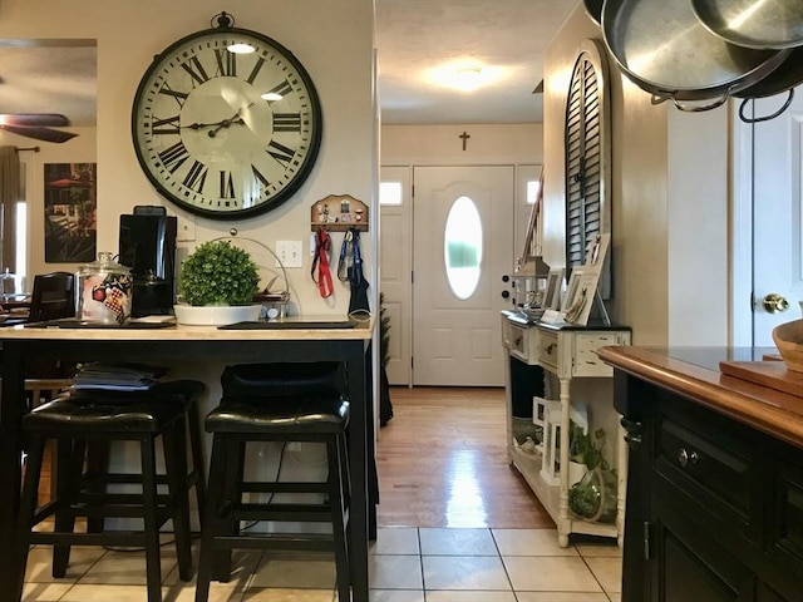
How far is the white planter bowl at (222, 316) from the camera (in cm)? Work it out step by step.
Edge pixels: (174, 314), (260, 315)
Physical span ≈ 28.2 cm
Span in pixels = √((260 − 174)² + (315 − 314)²) = 86 px
Focal length ≈ 590 px
Depth = focal length × physical span ÷ span in pixels = 590 × 28.2 ÷ 86 = 193.5 cm
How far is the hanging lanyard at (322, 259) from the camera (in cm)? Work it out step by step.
Edge pixels: (320, 228), (324, 298)
Physical span ≈ 28.0 cm
Span in pixels = √((324 − 320)² + (298 − 228)²) = 70 px
Depth = focal length × physical span ÷ span in pixels = 590 × 28.0 ÷ 70 = 236.0 cm
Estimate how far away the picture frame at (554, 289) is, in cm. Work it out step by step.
Edge pixels: (559, 268), (551, 309)
Physical span ≈ 20.9 cm
Span in pixels = √((559 − 551)² + (309 − 268)²) = 42 px
Depth = focal length × physical span ÷ span in pixels = 590 × 20.9 ÷ 42 = 293.6 cm
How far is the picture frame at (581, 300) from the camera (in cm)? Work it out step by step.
Edge pixels: (584, 269), (570, 324)
Physical span ≈ 23.8 cm
Span in pixels = √((584 − 570)² + (324 − 269)²) = 57 px
Depth = focal length × physical span ÷ span in pixels = 590 × 23.8 ÷ 57 = 246.4 cm
